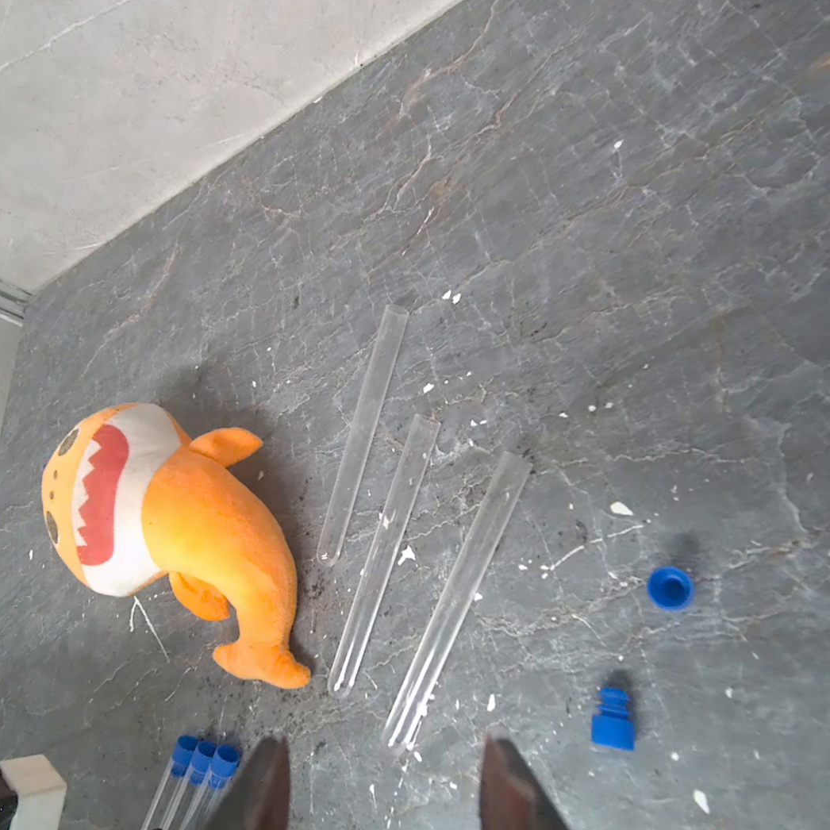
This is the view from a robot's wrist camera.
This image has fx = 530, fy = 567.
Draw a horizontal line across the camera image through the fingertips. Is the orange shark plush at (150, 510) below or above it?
Above.
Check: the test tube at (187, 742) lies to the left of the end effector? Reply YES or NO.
YES.
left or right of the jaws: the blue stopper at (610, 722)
Right.
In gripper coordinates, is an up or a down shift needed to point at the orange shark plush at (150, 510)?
Down.
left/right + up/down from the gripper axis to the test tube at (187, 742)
5.2 inches to the left, 8.6 inches down.
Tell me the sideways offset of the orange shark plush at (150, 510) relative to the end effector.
5.6 inches to the left.
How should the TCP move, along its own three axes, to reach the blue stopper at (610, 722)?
3.4 inches to the right, 3.6 inches down, 3.2 inches forward.
